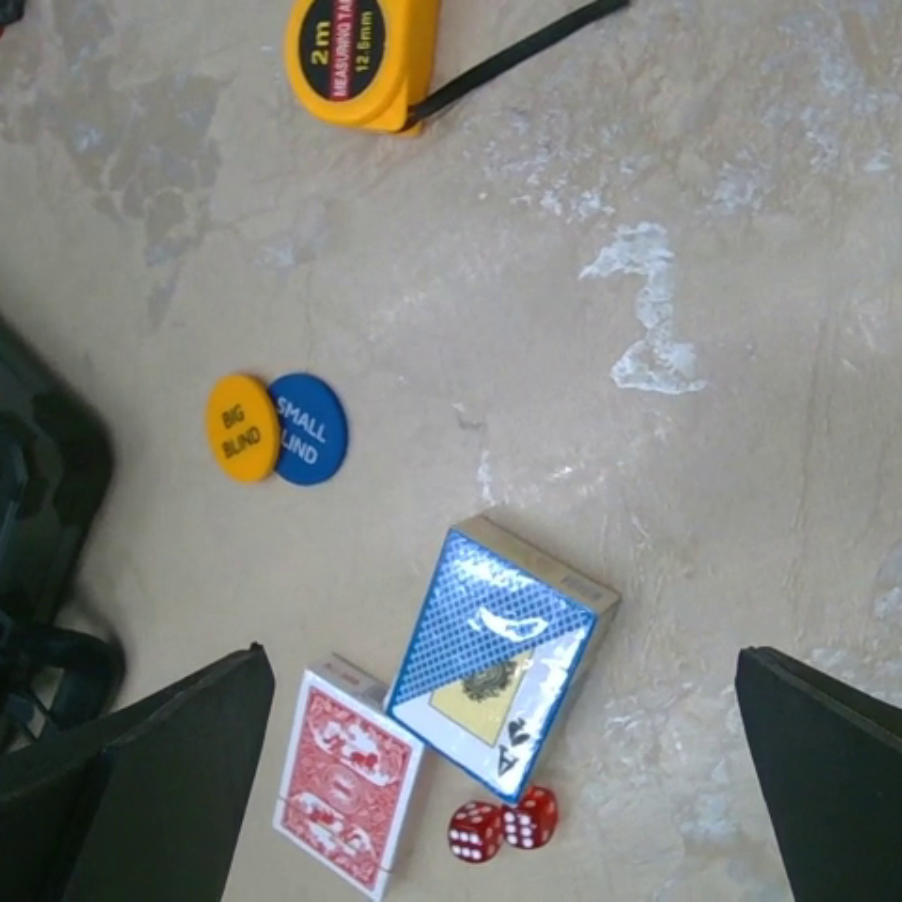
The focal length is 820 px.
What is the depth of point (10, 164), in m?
0.421
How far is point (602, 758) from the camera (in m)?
0.314
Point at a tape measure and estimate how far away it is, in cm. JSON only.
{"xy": [359, 61], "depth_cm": 28.9}
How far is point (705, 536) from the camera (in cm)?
28.1
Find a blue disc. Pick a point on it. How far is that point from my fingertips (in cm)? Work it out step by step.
Where the fingertips would meet: pixel (503, 662), depth ≈ 14.6 cm
Blue disc: pixel (311, 412), depth ≈ 34.9 cm
Ahead = object depth - fingertip depth = 34.9 - 14.6 = 20.3 cm
Right of the fingertips ≈ -8.5 cm
Down from the fingertips ≈ -5.7 cm
Distance = √(ahead² + right² + down²) = √(20.3² + (-8.5)² + (-5.7)²) = 22.7 cm
